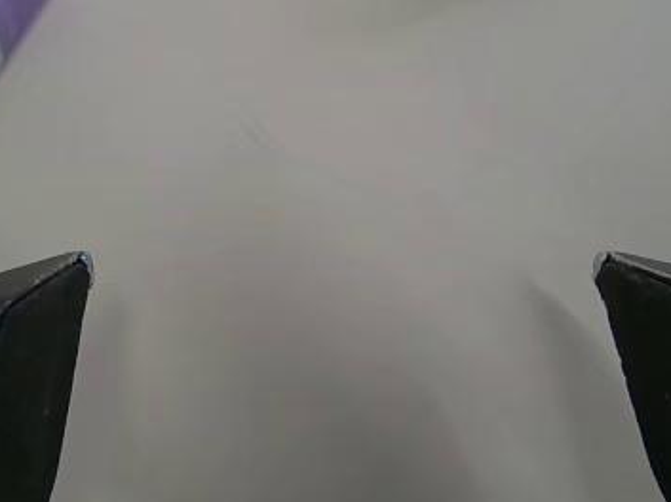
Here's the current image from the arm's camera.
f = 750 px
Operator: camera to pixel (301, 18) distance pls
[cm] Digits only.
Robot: 17.8
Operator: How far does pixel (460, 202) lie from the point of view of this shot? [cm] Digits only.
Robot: 14.2
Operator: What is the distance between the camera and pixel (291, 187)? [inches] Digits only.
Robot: 5.7
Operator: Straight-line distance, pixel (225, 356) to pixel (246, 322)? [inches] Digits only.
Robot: 0.3
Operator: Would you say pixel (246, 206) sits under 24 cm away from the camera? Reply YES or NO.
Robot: YES
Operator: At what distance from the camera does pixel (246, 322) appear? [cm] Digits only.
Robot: 12.5
